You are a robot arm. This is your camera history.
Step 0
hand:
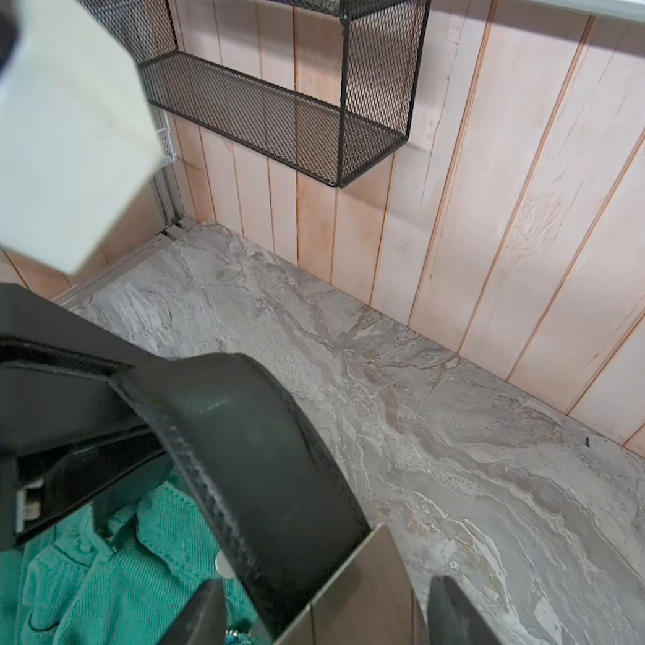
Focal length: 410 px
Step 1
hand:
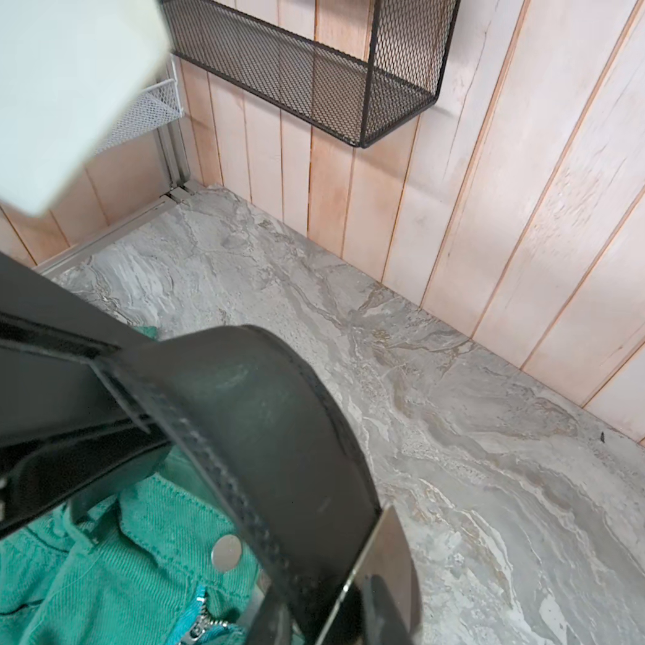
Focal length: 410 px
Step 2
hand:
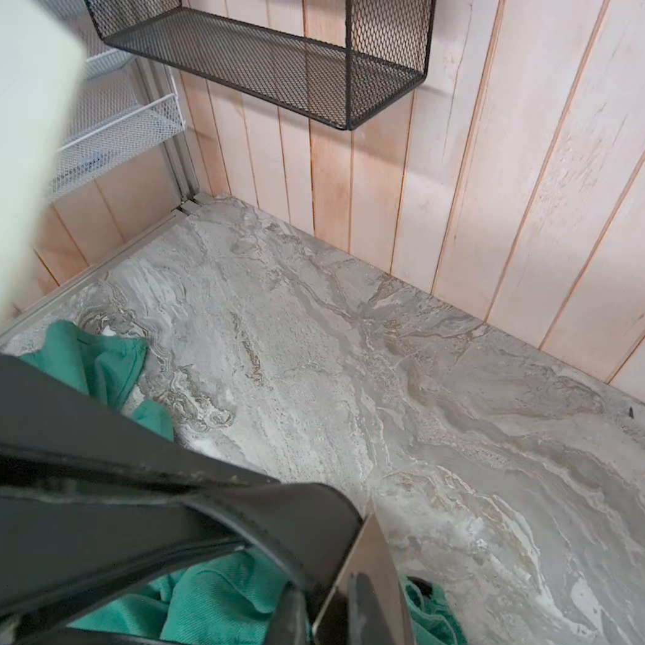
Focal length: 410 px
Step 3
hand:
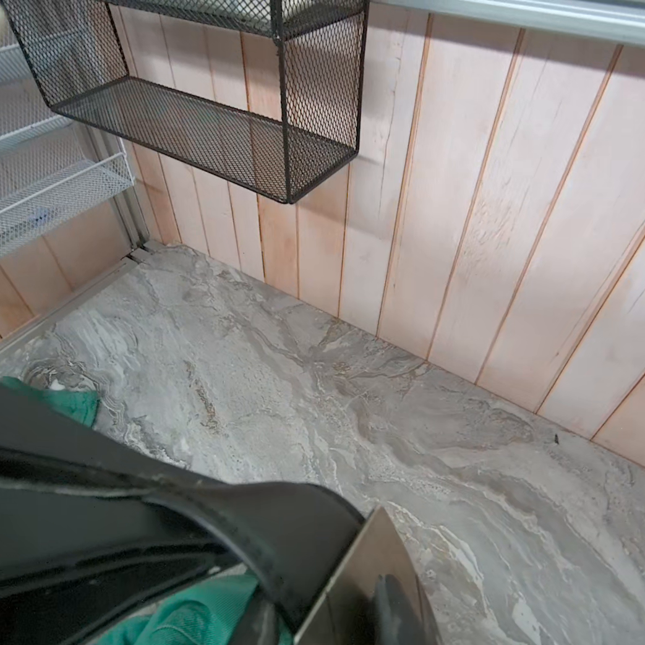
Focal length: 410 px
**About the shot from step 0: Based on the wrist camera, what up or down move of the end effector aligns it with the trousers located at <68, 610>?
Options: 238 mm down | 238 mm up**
238 mm down

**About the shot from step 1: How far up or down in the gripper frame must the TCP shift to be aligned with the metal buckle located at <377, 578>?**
9 mm up.

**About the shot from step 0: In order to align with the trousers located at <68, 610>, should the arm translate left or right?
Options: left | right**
left

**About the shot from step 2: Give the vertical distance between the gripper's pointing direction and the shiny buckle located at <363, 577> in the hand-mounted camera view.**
9 mm up.

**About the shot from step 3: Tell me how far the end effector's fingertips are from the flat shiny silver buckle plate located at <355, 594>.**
7 mm.

